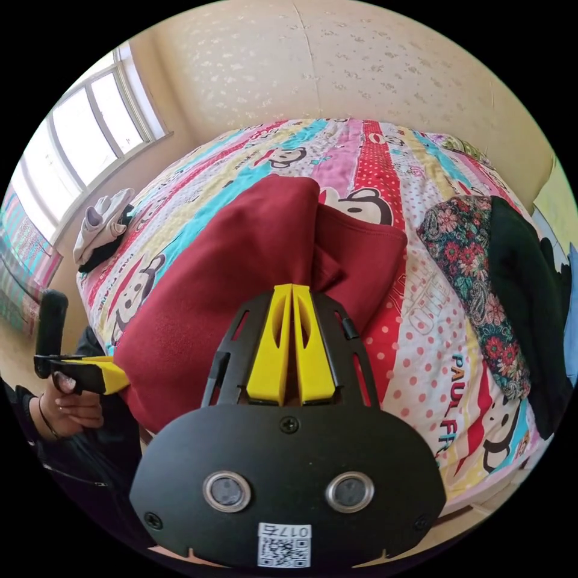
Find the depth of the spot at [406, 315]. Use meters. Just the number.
0.170
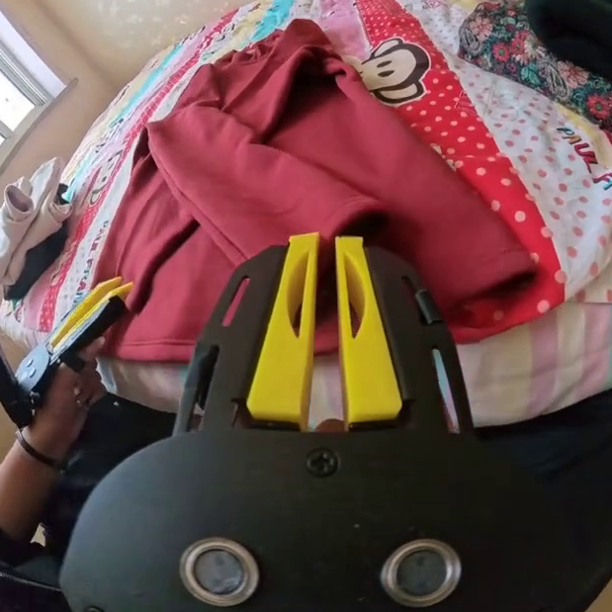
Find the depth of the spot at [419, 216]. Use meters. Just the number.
0.180
